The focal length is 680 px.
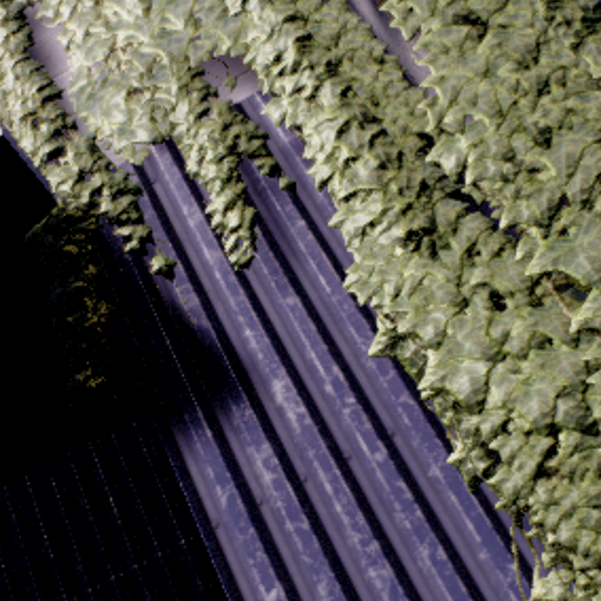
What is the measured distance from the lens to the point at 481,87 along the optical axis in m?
2.41

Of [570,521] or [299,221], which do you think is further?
[299,221]

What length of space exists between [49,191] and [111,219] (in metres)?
0.27

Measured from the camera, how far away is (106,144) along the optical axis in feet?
9.86

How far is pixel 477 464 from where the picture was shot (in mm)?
2096

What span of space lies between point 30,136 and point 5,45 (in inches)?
23.1

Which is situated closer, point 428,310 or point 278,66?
point 428,310

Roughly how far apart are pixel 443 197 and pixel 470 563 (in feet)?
4.12

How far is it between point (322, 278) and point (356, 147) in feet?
1.67

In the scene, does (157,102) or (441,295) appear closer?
(441,295)

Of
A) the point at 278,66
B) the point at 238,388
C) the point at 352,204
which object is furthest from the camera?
the point at 278,66

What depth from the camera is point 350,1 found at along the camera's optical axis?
10.2 feet

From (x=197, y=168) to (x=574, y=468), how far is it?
1.82m

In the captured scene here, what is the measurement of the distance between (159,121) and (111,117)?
0.77 feet

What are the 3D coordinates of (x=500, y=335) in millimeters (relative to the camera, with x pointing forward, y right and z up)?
(2145, 619, -118)

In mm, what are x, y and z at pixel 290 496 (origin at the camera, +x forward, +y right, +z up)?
(2170, -32, -648)

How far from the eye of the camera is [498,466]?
2.07m

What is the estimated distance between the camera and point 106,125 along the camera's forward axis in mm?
3032

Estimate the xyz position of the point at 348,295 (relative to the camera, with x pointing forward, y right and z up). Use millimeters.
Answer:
(2486, 169, 10)

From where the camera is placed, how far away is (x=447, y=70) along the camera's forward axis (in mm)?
2468

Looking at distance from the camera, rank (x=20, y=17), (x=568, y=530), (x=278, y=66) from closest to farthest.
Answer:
(x=568, y=530) < (x=278, y=66) < (x=20, y=17)

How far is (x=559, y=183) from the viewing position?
2.21m

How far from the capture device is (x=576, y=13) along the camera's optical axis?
2.51 meters
